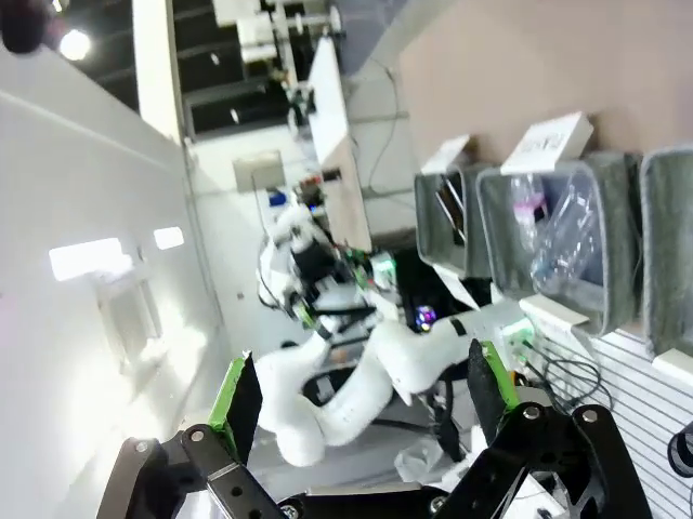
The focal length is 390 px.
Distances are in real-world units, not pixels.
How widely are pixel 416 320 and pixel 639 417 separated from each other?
131.5 centimetres

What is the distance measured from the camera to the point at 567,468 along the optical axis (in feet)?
0.276

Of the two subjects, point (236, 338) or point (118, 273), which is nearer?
point (118, 273)

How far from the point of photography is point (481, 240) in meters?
0.657

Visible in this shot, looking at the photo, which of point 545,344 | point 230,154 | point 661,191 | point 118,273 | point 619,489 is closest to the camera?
point 619,489

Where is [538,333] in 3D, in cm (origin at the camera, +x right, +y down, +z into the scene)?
(44.5, 14.0, 80.2)

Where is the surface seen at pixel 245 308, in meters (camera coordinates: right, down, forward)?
(-1.222, 0.486, 4.978)

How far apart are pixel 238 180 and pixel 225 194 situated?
0.817 ft

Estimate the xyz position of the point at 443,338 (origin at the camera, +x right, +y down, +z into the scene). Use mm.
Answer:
(229, 151, 848)

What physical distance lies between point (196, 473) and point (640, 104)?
1.699ft

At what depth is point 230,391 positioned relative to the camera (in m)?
0.120

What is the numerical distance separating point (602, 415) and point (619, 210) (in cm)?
35.5

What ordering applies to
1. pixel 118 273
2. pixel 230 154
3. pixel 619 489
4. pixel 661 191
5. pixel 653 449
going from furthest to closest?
pixel 230 154
pixel 118 273
pixel 653 449
pixel 661 191
pixel 619 489

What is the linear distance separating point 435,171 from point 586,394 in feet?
1.755

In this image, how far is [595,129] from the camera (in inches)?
16.19

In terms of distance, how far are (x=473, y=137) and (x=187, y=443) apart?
790 millimetres

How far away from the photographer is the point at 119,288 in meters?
2.686

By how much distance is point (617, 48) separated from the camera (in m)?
0.327

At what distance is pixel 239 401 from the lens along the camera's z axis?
0.123 meters

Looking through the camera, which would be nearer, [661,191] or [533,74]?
[661,191]

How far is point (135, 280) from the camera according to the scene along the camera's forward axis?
2.962 meters

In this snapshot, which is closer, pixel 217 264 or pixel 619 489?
pixel 619 489

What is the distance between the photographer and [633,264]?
14.03 inches
